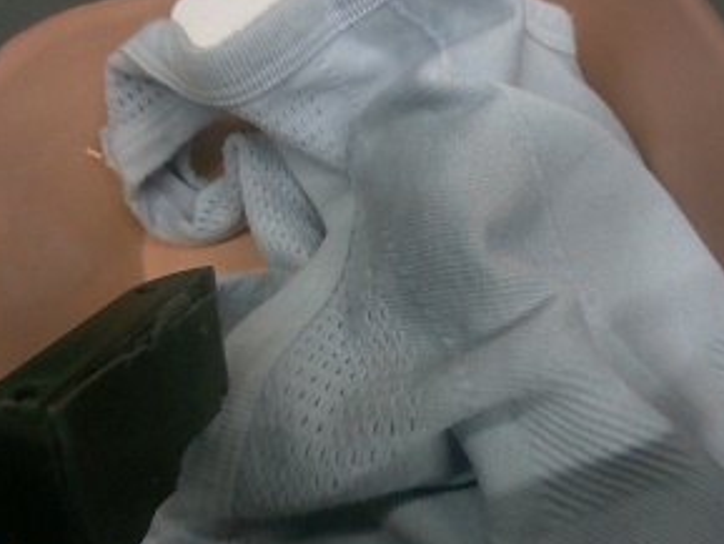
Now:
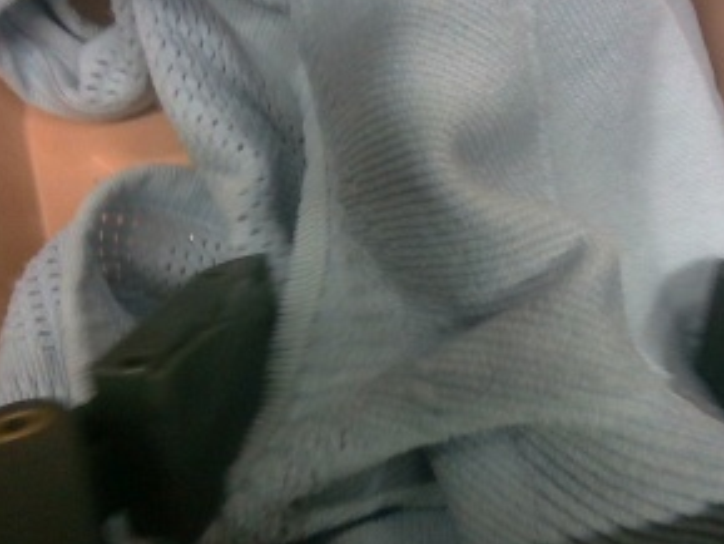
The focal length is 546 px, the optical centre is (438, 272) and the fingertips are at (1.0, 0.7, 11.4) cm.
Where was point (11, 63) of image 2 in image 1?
[146, 207]
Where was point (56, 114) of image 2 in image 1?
[169, 241]
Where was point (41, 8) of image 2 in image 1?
[171, 170]
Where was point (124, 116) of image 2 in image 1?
[220, 240]
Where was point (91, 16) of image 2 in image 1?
[203, 174]
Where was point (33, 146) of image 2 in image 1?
[148, 264]
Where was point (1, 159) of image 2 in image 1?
[128, 275]
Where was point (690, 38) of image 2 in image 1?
[640, 163]
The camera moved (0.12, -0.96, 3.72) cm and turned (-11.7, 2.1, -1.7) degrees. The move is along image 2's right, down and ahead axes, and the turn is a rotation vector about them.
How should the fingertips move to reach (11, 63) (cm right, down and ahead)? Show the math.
Same point in image 1: (146, 207)
Lens distortion: small
Without the rotation = (146, 207) rotated by (11.7, -2.1, 1.7) degrees = (108, 77)
Shift in x = 108 - 11 = 97 px
Pixels from centre = 108 - 438 = -330 px
Depth = (focal length * move right - pixels from centre * move ahead) / shift = (546 * 0.12 - (-330) * 3.72) / 97 = (65.52 - (-1227.6)) / 97 = 1293.12 / 97 = 13.3 cm
Right of the camera = (x - centre x) * depth / focal length = (11 - 438) * 13.3 / 546 = -10.4 cm
Down from the camera = (y - centre y) * depth / focal length = (63 - 272) * 13.3 / 546 = -5.1 cm
Offset = (right, down, depth) - fingertips = (-10.4, -5.1, 13.3) - (1.0, 0.7, 11.4) = (-11.4, -5.8, 1.9) cm
Between the fingers? no
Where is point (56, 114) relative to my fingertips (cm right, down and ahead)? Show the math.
Same point in image 1: (169, 241)
Lens distortion: small
Without the rotation = (169, 241) rotated by (11.7, -2.1, 1.7) degrees = (136, 116)
Shift in x = 136 - 56 = 80 px
Pixels from centre = 136 - 438 = -302 px
Depth = (focal length * move right - pixels from centre * move ahead) / shift = (546 * 0.12 - (-302) * 3.72) / 80 = (65.52 - (-1123.44)) / 80 = 1188.96 / 80 = 14.9 cm
Right of the camera: about -10.6 cm
Down from the camera: about -4.4 cm
Offset = (right, down, depth) - fingertips = (-10.6, -4.4, 14.9) - (1.0, 0.7, 11.4) = (-11.6, -5.1, 3.5) cm
Between the fingers? no
